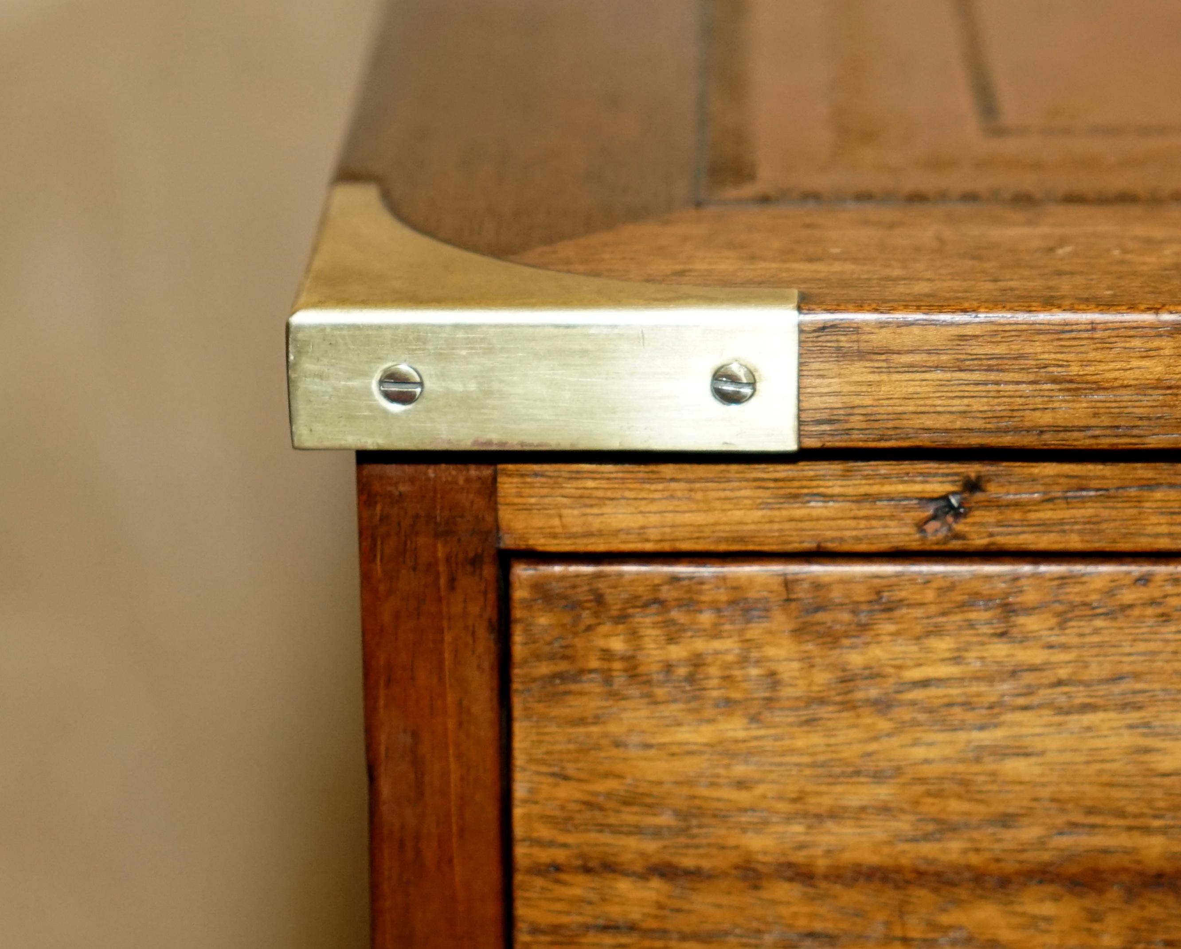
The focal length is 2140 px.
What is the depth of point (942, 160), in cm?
37.0
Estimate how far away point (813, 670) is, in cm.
31.9
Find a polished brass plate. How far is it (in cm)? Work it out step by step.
Position in the image: (522, 353)
Opposite edges: (288, 325), (795, 385)
Size in pixels = sqrt((795 - 288)**2 + (385 - 325)**2) = 511 px
Physical size ~ 7.2 cm
Depth = focal length * physical size / size in pixels = 2140 * 7.2 / 511 = 30.2 cm
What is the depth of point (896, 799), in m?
0.324
